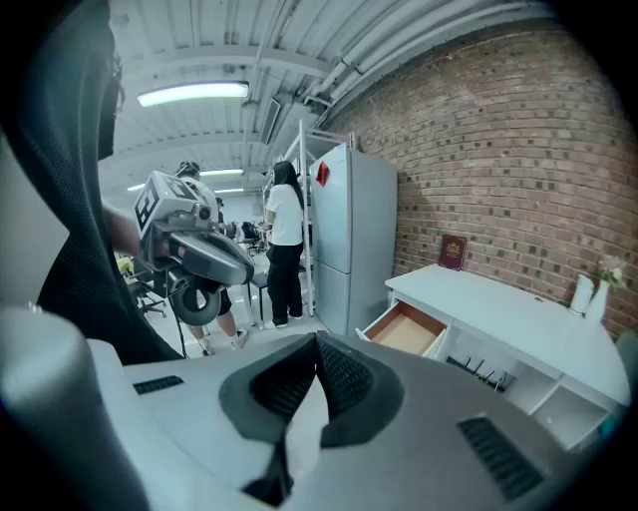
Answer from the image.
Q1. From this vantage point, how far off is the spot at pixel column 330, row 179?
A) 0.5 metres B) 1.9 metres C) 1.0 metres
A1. C) 1.0 metres

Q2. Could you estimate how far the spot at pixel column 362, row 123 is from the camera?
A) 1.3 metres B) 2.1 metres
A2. A) 1.3 metres

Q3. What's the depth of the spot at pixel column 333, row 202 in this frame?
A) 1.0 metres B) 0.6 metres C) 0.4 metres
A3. A) 1.0 metres

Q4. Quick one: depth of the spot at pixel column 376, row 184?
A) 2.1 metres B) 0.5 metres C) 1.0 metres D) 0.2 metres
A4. C) 1.0 metres

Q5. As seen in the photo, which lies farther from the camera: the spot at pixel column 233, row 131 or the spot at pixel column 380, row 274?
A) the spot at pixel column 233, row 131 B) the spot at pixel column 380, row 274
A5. A) the spot at pixel column 233, row 131

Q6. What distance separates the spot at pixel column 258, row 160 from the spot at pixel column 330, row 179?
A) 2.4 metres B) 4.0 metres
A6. B) 4.0 metres

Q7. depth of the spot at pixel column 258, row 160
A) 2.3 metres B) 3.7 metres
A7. B) 3.7 metres

